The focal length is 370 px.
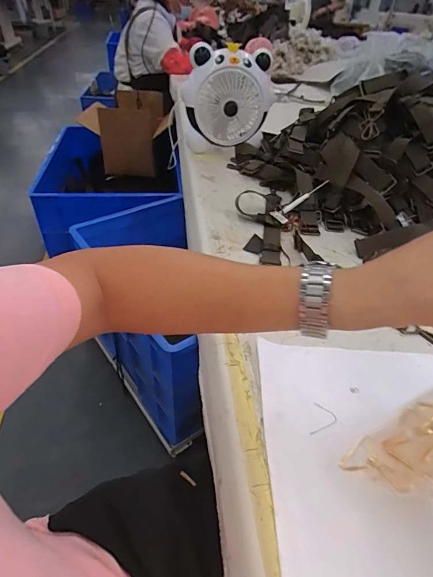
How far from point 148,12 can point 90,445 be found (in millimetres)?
1962

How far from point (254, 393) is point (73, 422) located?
98.3 centimetres

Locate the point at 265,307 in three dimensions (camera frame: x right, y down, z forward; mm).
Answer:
(38, 15, 286)

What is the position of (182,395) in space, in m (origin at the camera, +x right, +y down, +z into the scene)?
(-0.090, 0.281, 0.960)

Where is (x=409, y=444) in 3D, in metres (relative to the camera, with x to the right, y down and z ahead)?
(0.185, 0.150, 0.353)

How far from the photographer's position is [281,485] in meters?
0.397

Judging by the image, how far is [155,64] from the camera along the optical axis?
1957mm

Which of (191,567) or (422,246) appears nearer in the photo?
(422,246)

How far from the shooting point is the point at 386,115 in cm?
78.9

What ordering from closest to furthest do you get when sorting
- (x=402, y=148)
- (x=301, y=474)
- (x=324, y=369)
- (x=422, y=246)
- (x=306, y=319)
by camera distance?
(x=422, y=246), (x=306, y=319), (x=301, y=474), (x=324, y=369), (x=402, y=148)

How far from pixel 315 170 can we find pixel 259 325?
71.1cm

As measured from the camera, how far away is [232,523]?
38.3cm

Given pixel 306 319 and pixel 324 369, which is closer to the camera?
pixel 306 319

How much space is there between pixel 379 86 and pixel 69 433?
1.344 meters

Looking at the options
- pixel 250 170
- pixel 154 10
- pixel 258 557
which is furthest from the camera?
pixel 154 10

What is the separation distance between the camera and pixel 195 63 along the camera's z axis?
37.47 inches

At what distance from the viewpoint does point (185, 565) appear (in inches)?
21.07

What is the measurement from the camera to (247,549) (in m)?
0.359

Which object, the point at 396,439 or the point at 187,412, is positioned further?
the point at 187,412

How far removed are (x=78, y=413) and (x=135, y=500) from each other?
2.532ft

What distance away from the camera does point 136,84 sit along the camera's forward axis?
6.903 ft

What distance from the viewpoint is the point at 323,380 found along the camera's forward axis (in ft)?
1.660

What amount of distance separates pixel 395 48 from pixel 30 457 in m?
2.118
